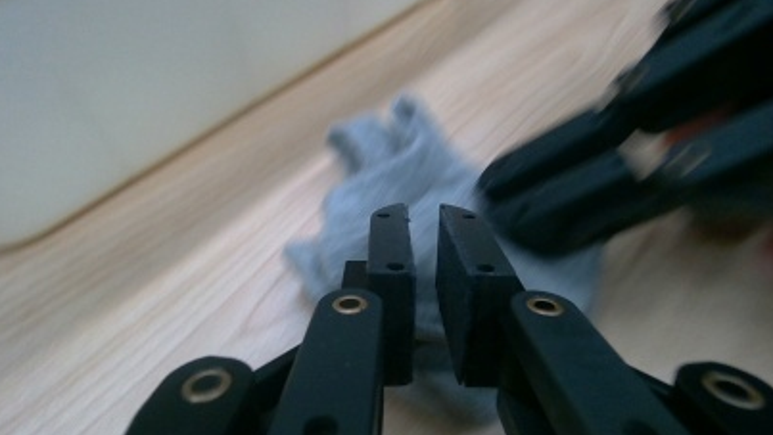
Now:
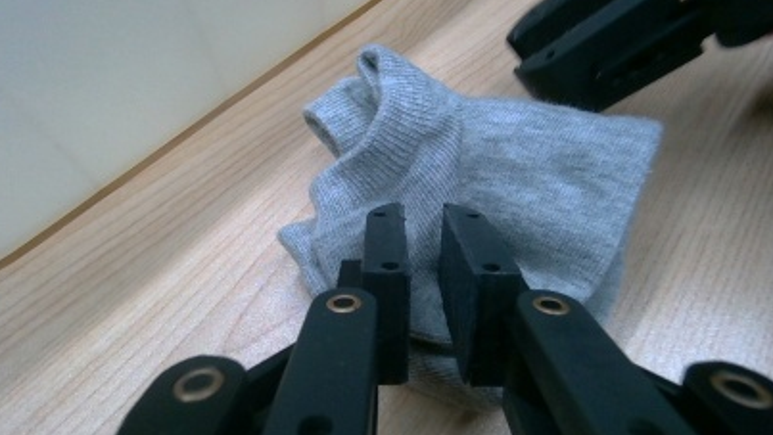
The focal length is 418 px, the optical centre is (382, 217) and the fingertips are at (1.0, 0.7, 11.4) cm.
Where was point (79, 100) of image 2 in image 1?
[126, 92]
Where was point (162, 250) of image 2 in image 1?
[186, 238]
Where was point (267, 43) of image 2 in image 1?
[297, 51]
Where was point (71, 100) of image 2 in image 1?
[120, 91]
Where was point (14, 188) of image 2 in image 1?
[60, 167]
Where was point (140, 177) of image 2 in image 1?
[170, 167]
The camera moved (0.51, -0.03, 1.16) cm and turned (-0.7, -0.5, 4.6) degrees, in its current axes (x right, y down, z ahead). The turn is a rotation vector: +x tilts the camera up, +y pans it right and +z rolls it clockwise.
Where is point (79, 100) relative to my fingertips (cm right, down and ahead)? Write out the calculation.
Same point in image 1: (126, 92)
Lens distortion: small
With the camera's turn undone = (126, 92) rotated by (0.7, 0.5, -4.6) degrees = (121, 108)
Disparity in x = 121 - 79 = 42 px
Pixels from centre = 121 - 382 = -261 px
Depth = (focal length * move right - pixels from centre * move ahead) / disparity = (418 * 0.51 - (-261) * 1.16) / 42 = (213.18 - (-302.76)) / 42 = 515.94 / 42 = 12.3 cm
Right of the camera = (x - centre x) * depth / focal length = (79 - 382) * 12.3 / 418 = -8.9 cm
Down from the camera = (y - centre y) * depth / focal length = (100 - 217) * 12.3 / 418 = -3.4 cm
Offset = (right, down, depth) - fingertips = (-8.9, -3.4, 12.3) - (1.0, 0.7, 11.4) = (-9.9, -4.1, 0.9) cm
Would closing now pinch that exact spot? no
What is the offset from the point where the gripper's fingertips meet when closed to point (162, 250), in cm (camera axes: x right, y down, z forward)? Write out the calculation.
Same point in image 1: (186, 238)
Lens distortion: small
With the camera's turn undone = (186, 238) rotated by (0.7, 0.5, -4.6) degrees = (193, 248)
Disparity in x = 193 - 162 = 31 px
Pixels from centre = 193 - 382 = -189 px
Depth = (focal length * move right - pixels from centre * move ahead) / disparity = (418 * 0.51 - (-189) * 1.16) / 31 = (213.18 - (-219.24)) / 31 = 432.42 / 31 = 13.9 cm
Right of the camera = (x - centre x) * depth / focal length = (162 - 382) * 13.9 / 418 = -7.3 cm
Down from the camera = (y - centre y) * depth / focal length = (250 - 217) * 13.9 / 418 = 1.1 cm
Offset = (right, down, depth) - fingertips = (-7.3, 1.1, 13.9) - (1.0, 0.7, 11.4) = (-8.3, 0.4, 2.5) cm
Would closing now pinch that exact spot? no
